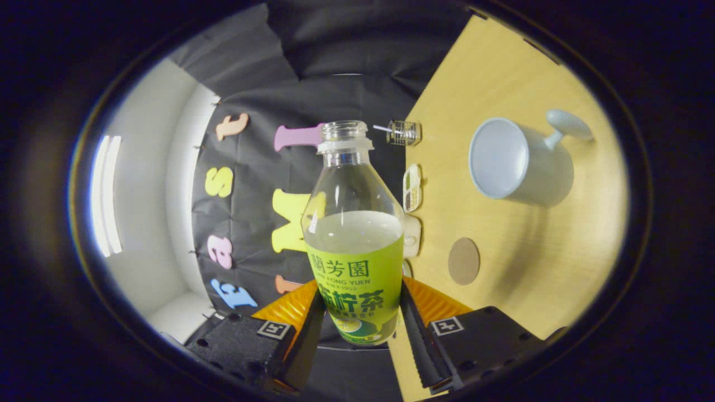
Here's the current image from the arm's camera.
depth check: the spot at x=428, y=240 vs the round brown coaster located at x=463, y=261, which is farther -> the spot at x=428, y=240
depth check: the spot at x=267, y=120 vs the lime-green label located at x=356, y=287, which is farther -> the spot at x=267, y=120
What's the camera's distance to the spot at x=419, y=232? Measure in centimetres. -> 46.6 centimetres
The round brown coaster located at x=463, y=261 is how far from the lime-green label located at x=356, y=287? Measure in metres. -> 0.259 metres
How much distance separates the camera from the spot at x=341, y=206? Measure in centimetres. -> 9.0 centimetres
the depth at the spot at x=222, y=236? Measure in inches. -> 33.0 inches
